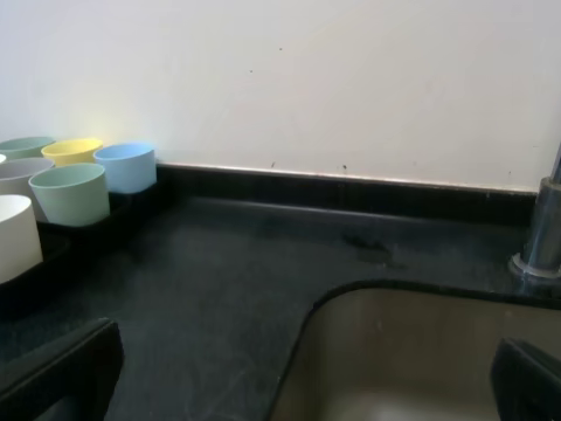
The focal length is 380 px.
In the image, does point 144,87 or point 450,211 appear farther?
point 144,87

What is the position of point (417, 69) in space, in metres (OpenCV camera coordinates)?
(0.158, -0.161, 0.429)

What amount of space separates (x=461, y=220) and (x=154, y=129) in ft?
1.43

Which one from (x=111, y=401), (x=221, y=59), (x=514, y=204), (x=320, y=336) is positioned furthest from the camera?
(x=221, y=59)

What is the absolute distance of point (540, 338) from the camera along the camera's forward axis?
32.3 centimetres

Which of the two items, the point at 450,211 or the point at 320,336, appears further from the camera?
the point at 450,211

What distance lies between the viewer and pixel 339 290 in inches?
14.16

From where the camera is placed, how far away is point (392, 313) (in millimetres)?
352

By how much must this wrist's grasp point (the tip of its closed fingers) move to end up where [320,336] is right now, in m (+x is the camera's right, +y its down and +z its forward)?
(0.029, 0.079, 0.234)

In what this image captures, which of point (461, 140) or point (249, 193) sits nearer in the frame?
point (461, 140)

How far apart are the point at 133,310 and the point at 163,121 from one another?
0.29m

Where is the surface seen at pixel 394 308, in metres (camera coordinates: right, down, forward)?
(0.107, 0.092, 0.352)

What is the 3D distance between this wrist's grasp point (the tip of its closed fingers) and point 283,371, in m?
0.20

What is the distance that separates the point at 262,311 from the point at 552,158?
37.4 cm

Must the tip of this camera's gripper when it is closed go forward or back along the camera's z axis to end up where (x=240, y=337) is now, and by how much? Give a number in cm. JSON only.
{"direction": "forward", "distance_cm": 21.7}

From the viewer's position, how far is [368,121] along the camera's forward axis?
0.47m

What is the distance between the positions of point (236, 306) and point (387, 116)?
286 millimetres

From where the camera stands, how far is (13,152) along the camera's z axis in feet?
1.76

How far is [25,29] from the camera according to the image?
0.56m

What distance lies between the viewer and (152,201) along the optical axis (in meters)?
0.52

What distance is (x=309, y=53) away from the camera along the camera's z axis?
0.46 m

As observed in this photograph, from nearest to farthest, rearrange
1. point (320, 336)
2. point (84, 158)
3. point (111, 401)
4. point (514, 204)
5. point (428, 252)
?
1. point (111, 401)
2. point (320, 336)
3. point (428, 252)
4. point (514, 204)
5. point (84, 158)

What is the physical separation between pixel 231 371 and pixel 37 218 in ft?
1.09

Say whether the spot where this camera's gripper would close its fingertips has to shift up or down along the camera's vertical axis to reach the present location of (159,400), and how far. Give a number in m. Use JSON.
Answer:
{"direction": "down", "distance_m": 0.100}

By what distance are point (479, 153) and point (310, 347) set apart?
31.0 centimetres

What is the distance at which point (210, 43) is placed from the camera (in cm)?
48.7

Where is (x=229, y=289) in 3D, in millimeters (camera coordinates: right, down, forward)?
(-49, 76, 374)
